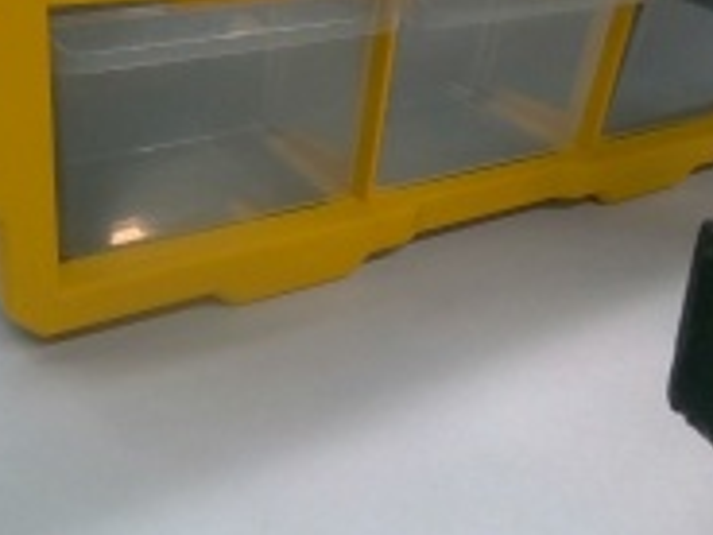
1. Under 91 cm from the camera, the point at 556,157? Reply YES or NO.
YES
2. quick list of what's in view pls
Yellow-framed unit with clear compartments, pale surface, dark object at the right edge
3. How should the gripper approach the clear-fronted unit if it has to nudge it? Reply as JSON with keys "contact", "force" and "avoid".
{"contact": "the solid outer frame", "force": "low, increased gradually", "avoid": "pressing on the clear panels"}
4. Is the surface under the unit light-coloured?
Yes, it's a pale whitish-grey surface.
